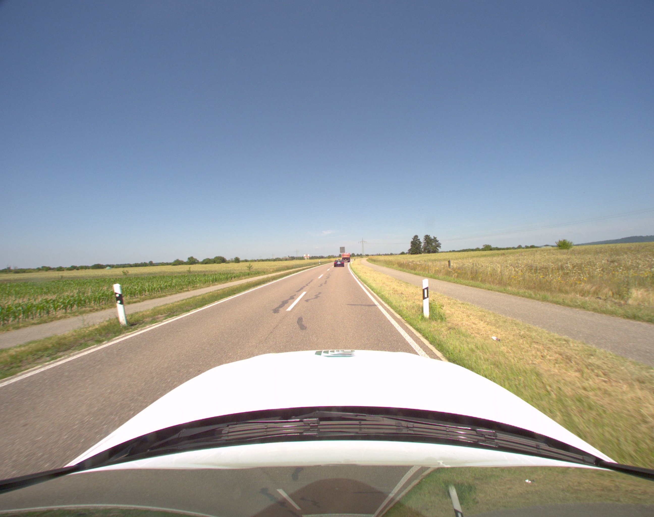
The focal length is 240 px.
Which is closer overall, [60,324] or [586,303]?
[586,303]

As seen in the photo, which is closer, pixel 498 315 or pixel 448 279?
pixel 498 315

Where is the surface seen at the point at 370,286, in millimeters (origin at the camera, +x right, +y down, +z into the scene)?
(2051, 1509, 12869)

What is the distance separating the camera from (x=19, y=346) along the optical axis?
5713 millimetres

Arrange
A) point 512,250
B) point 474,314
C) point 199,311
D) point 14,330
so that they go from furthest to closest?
point 512,250, point 14,330, point 199,311, point 474,314

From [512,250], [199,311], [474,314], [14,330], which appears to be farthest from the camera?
[512,250]

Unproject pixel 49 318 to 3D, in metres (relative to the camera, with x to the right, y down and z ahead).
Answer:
(-10.50, 2.24, 9.10)

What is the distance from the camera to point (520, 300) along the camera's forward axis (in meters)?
9.31

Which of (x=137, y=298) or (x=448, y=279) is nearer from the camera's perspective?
(x=137, y=298)

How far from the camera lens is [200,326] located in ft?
18.8

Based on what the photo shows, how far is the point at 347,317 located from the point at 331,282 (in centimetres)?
890

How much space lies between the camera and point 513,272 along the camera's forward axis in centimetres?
1478

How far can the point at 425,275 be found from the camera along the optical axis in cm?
2153

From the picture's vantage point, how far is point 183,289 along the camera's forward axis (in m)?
17.1

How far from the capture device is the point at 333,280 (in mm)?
17280

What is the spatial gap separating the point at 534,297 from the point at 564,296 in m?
0.83

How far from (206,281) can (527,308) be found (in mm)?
23463

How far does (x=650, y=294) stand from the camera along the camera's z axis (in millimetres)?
7562

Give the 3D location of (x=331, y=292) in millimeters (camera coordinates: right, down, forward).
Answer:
(-10, 1567, 11074)

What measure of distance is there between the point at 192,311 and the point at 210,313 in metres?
0.82

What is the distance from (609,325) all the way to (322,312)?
712cm

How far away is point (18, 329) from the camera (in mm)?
7936

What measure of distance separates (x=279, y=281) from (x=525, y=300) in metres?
13.1
